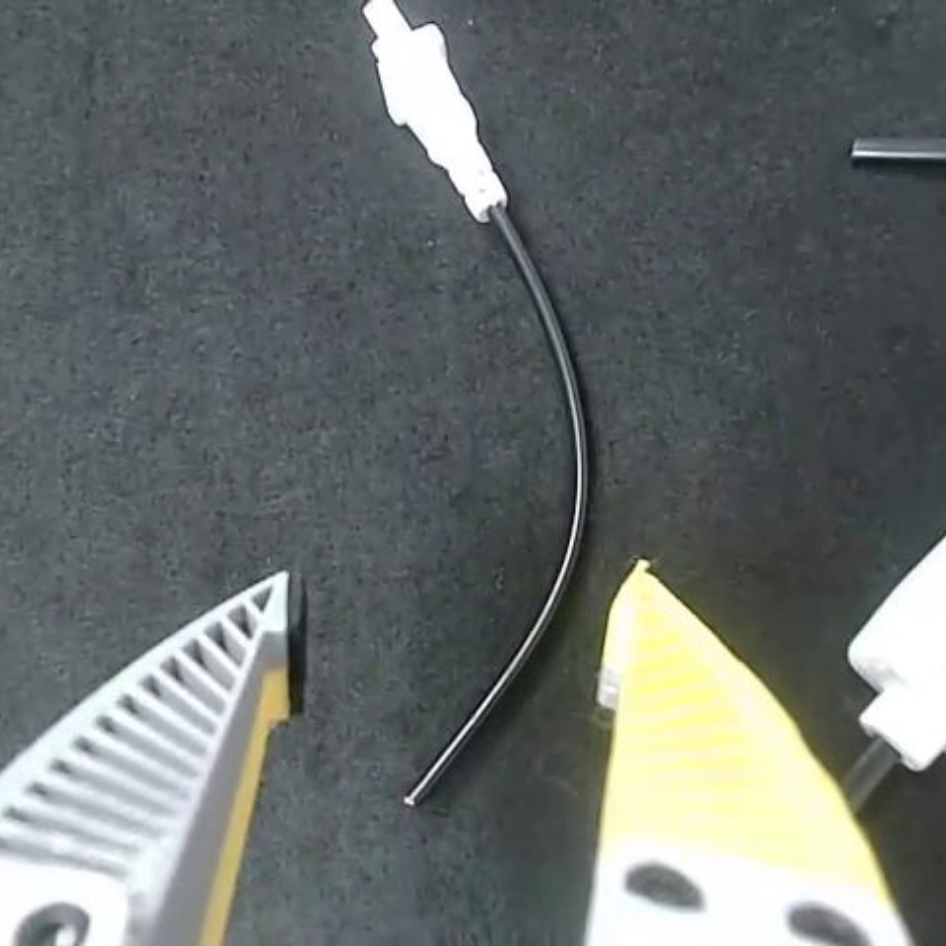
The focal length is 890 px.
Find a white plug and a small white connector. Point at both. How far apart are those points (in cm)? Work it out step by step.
White plug: at (927, 645), depth ≈ 14.8 cm
Small white connector: at (424, 97), depth ≈ 19.1 cm
Offset across the image ≈ 13.3 cm
Depth offset = 19.1 - 14.8 = 4.3 cm
Straight-line distance = sqrt(offset across the image^2 + depth offset^2) = sqrt(13.3^2 + 4.3^2) = 14.0 cm
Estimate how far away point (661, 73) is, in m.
0.195
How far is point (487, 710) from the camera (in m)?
0.162
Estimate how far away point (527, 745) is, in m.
0.161
